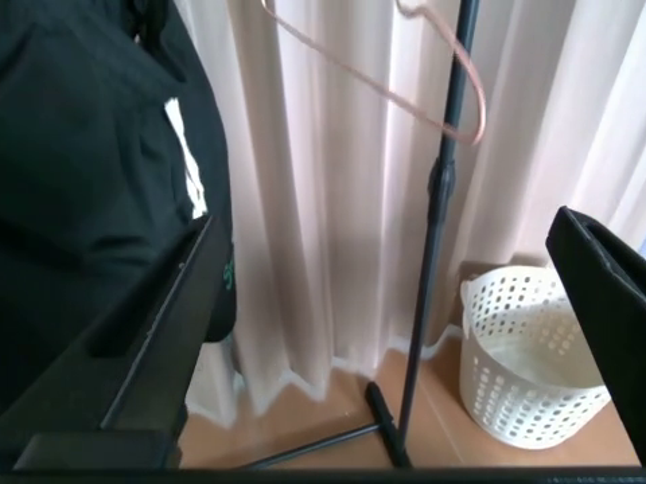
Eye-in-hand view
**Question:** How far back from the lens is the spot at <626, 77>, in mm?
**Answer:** 918 millimetres

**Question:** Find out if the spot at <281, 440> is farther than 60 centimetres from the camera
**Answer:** Yes

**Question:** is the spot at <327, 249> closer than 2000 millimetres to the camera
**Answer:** Yes

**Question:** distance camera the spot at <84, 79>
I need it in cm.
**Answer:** 29.9 centimetres

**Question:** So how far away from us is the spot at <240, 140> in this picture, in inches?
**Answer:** 31.2 inches

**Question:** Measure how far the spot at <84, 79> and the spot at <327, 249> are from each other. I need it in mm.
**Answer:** 774 millimetres

